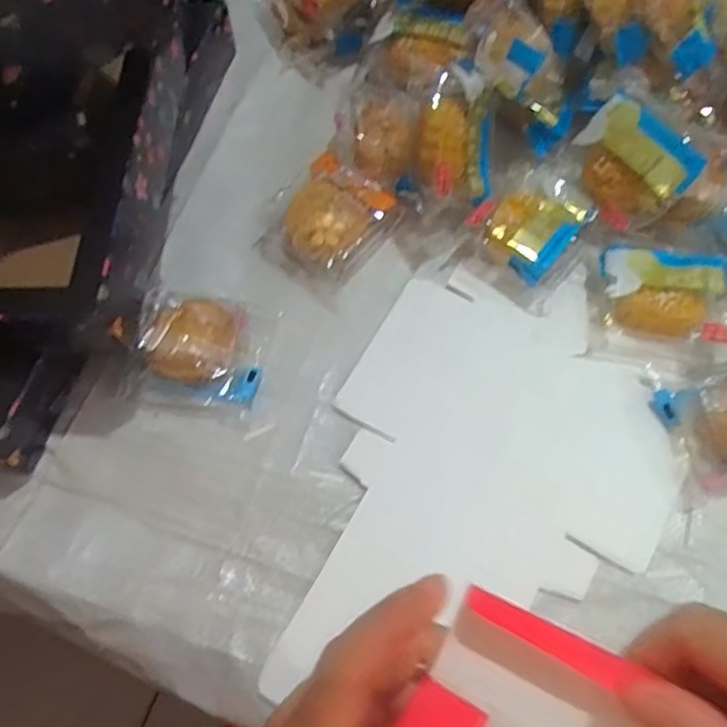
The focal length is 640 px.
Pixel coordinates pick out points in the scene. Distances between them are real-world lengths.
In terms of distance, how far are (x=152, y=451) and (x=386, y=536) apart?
18.0 centimetres

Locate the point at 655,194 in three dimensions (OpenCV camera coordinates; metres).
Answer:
(0.209, -0.121, 0.461)

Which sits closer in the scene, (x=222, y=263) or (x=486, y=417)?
(x=486, y=417)

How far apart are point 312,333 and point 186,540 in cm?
17.6

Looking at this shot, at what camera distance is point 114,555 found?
0.44m

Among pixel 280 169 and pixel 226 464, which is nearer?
pixel 226 464

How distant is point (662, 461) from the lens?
0.45 metres

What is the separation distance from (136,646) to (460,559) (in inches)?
8.63

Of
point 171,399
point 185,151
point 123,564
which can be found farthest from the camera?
point 185,151

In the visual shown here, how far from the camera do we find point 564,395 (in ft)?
1.54

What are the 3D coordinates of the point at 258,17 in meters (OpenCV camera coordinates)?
(-0.097, -0.319, 0.593)

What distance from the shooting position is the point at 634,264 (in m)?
0.47

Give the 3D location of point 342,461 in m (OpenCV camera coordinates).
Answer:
(-0.015, 0.070, 0.460)

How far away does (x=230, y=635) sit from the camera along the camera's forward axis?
1.349 ft

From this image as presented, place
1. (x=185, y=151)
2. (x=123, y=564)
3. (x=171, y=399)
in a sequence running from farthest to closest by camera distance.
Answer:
(x=185, y=151), (x=171, y=399), (x=123, y=564)

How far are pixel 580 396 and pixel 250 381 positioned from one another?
9.57 inches

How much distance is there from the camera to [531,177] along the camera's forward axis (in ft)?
1.71

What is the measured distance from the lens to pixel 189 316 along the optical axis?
1.568 feet

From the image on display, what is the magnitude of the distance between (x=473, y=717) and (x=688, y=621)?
0.272 feet

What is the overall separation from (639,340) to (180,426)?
0.35m

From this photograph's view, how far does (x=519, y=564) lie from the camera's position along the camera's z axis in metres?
0.43

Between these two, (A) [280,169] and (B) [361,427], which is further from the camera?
(A) [280,169]

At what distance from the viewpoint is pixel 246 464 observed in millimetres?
467
